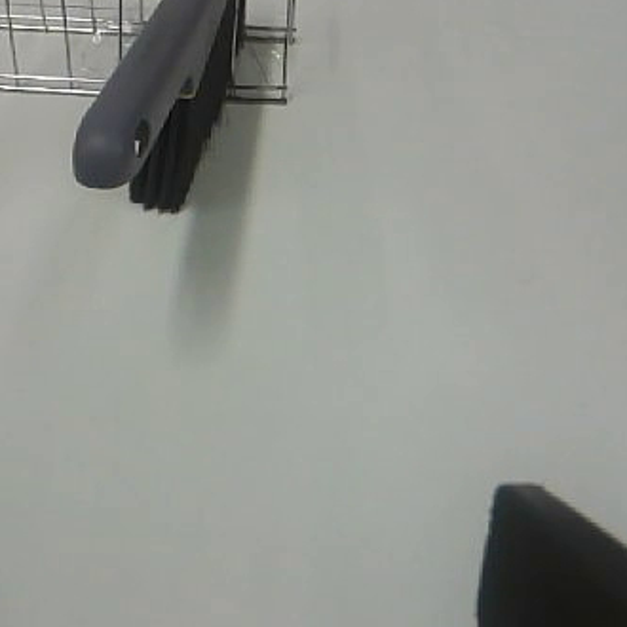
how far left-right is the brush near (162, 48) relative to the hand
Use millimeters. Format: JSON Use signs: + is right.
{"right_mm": -15}
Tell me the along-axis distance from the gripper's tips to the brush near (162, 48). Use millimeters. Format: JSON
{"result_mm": 357}
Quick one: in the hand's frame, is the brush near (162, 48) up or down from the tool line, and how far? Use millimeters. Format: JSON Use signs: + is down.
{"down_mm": -27}
